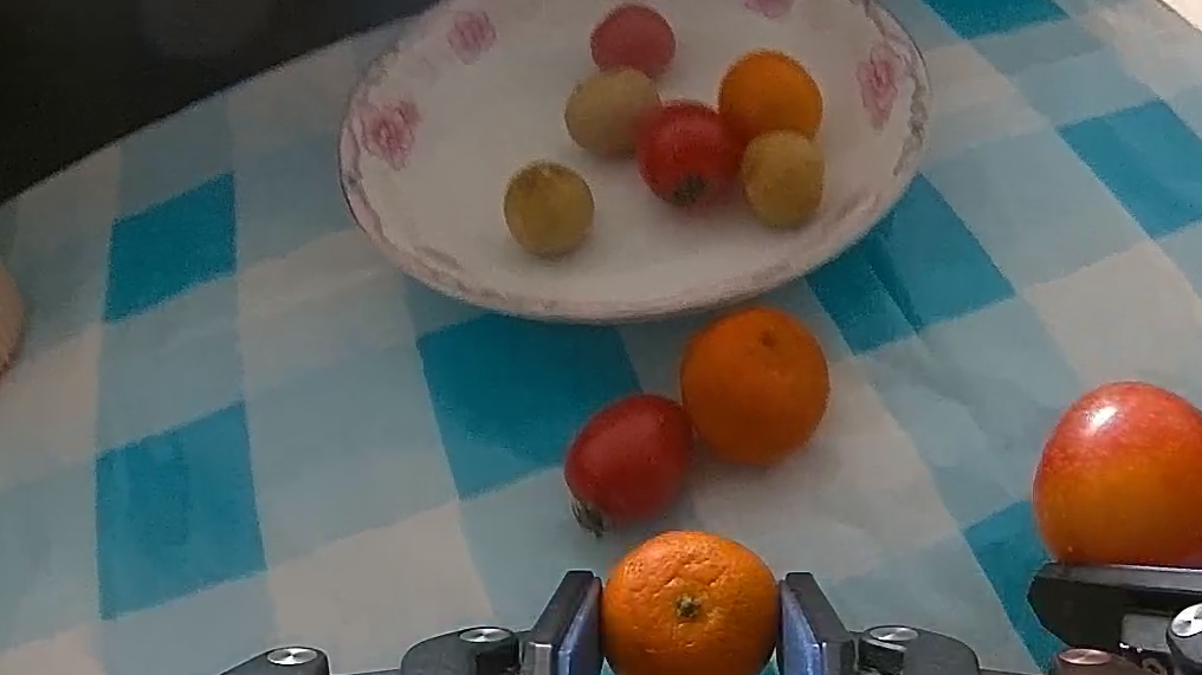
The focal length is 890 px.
**Question:** Measured side to side, is the small red oval tomato near 684,145 larger than 6 cm? Reply YES or NO.
**Answer:** NO

**Question:** How far is the small red oval tomato near 684,145 from me, looking through this camera (centimetres)?
**Answer:** Roughly 24.3 cm.

**Question:** Width of the small round tan-brown fruit near 545,199 please. [centimetres]
**Answer:** That'd be about 2.5 cm.

